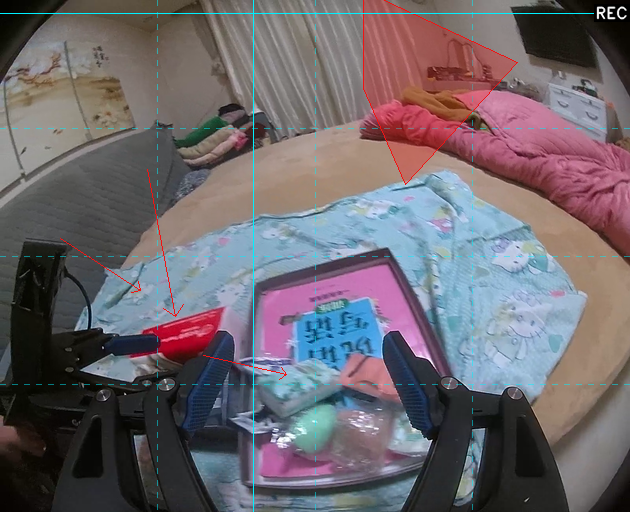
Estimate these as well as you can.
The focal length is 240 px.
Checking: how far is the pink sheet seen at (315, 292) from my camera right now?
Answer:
Approximately 37.5 cm.
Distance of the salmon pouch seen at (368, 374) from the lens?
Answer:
Approximately 22.7 cm.
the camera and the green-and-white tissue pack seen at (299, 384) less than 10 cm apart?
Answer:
Nope.
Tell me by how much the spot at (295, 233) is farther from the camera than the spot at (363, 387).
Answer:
Approximately 31.8 cm.
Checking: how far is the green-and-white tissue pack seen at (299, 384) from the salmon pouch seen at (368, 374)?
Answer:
Approximately 7.2 cm.
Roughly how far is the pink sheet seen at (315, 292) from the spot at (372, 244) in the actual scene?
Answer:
Approximately 14.4 cm.
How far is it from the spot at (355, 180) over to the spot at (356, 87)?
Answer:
Approximately 240.1 cm.
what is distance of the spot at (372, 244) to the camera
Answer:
Approximately 43.2 cm.
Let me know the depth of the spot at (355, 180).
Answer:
Approximately 67.8 cm.
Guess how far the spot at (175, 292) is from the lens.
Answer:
Approximately 52.0 cm.
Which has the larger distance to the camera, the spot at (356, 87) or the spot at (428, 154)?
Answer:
The spot at (356, 87).
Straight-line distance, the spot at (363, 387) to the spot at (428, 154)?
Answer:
Approximately 78.6 cm.
